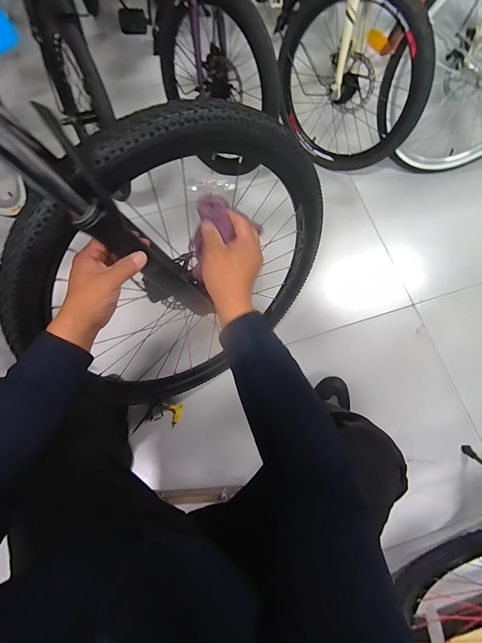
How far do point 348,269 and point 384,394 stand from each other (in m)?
0.467

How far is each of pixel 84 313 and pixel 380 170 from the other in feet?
3.975

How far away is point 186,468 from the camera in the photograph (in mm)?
887

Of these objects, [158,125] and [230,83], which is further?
[230,83]

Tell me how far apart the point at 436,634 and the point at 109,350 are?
0.820m

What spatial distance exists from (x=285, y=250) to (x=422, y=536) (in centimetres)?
83.8

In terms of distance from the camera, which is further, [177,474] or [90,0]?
[90,0]

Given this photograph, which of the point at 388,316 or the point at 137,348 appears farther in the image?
the point at 388,316

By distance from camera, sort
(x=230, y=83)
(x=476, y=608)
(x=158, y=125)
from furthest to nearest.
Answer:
(x=230, y=83) → (x=476, y=608) → (x=158, y=125)

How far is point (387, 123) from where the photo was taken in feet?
3.092

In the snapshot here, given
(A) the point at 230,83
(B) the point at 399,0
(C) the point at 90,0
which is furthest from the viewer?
(C) the point at 90,0

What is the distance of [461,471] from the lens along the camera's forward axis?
0.842 m

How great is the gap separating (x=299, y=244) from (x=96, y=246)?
48.9cm

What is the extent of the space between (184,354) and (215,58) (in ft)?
2.859

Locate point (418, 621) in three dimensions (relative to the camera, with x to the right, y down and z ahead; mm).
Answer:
(357, 601, 610)

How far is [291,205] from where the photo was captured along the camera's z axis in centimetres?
65.4

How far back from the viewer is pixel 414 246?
1168mm

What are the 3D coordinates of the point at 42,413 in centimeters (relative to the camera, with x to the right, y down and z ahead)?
(-24.7, 11.5, 37.9)

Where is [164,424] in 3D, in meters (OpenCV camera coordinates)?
(-0.224, 0.304, 0.892)

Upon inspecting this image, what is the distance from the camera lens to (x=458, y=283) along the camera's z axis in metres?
1.061

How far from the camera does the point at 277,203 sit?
0.625 meters

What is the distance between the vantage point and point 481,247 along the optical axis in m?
1.088

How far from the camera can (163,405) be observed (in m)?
0.901
